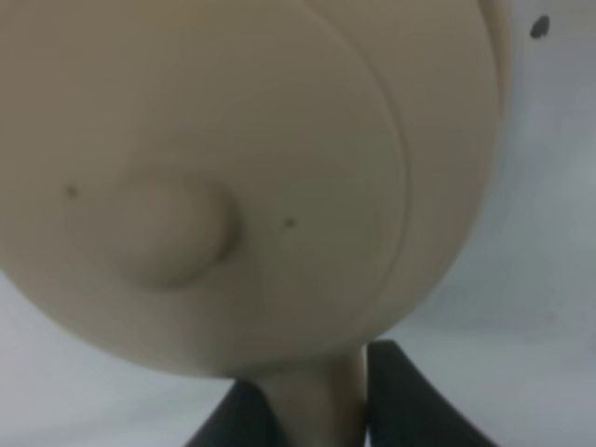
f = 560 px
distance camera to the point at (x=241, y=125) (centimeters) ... 7.4
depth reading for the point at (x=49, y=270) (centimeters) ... 8.3
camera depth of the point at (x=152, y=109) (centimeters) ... 7.4
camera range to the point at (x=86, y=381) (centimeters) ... 16.5
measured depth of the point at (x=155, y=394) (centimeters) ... 16.6
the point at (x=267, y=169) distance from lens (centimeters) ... 7.6
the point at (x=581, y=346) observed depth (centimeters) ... 15.6
